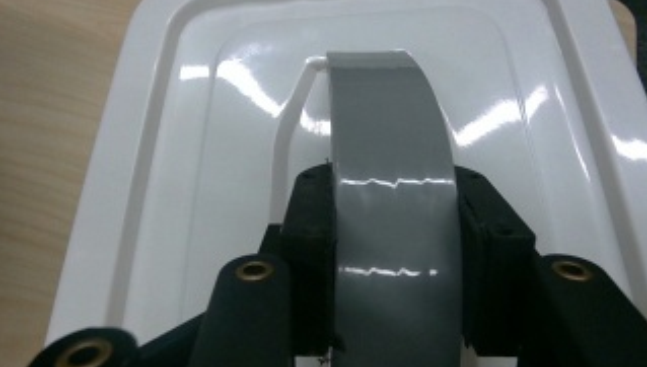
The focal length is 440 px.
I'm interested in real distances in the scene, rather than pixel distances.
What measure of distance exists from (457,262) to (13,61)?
298 mm

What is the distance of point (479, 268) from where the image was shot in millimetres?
73

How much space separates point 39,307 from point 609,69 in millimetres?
251

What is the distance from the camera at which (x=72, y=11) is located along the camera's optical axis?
0.958 feet

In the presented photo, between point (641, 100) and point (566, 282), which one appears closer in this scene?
point (566, 282)

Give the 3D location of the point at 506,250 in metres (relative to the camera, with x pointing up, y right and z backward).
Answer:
(-0.011, 0.030, -0.071)

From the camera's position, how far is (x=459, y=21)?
0.17 meters

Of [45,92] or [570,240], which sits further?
[45,92]

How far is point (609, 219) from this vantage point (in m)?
0.11

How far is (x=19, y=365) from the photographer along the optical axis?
20.1 centimetres

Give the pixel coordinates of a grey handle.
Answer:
[386, 140]

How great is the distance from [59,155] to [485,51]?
0.732 ft

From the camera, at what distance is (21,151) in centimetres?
24.6

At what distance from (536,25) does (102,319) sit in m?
0.17

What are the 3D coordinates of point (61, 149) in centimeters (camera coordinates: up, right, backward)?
(1.9, -14.2, -24.7)

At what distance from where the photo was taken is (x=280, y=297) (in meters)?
0.07

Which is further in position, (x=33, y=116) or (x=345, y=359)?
(x=33, y=116)

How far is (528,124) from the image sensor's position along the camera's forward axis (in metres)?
0.14
